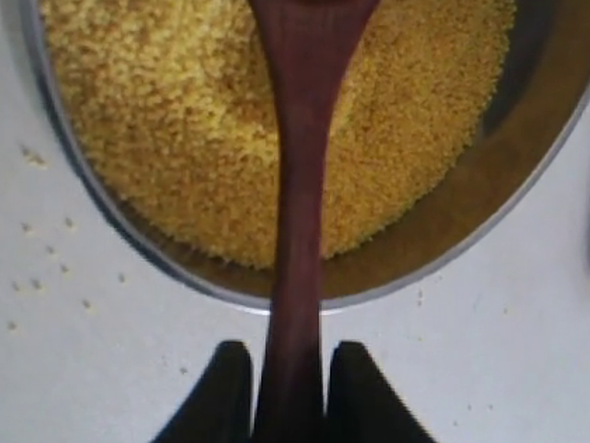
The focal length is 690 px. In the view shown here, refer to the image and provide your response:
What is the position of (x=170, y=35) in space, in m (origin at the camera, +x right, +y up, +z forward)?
(-0.022, 0.033, 0.124)

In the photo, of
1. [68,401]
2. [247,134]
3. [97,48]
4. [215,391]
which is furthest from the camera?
[68,401]

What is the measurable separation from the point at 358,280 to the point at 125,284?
7.5 cm

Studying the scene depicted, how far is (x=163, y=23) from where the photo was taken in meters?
0.123

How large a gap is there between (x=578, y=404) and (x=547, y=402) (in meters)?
0.030

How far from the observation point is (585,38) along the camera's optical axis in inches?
6.61

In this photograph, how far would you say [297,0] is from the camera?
116mm

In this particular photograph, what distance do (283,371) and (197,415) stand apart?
1.6cm

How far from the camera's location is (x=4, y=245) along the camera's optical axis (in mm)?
178

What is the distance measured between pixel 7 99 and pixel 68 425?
10.1cm

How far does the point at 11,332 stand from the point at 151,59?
0.332 ft

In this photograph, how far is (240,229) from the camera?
0.149 metres

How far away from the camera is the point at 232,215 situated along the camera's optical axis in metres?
0.147

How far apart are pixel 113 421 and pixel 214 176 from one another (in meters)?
0.112

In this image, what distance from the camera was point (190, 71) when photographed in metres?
0.130

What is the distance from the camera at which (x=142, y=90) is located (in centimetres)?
12.6

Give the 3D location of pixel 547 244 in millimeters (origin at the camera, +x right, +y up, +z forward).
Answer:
(110, -10, 304)

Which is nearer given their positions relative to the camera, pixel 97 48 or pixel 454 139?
pixel 97 48

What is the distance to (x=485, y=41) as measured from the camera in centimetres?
17.8

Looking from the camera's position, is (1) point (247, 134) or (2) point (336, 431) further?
(1) point (247, 134)

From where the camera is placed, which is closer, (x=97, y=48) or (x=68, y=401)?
(x=97, y=48)

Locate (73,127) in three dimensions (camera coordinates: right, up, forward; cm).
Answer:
(-3.9, 1.7, 12.2)

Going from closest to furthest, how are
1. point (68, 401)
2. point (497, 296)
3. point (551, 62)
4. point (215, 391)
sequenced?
point (215, 391) < point (551, 62) < point (68, 401) < point (497, 296)
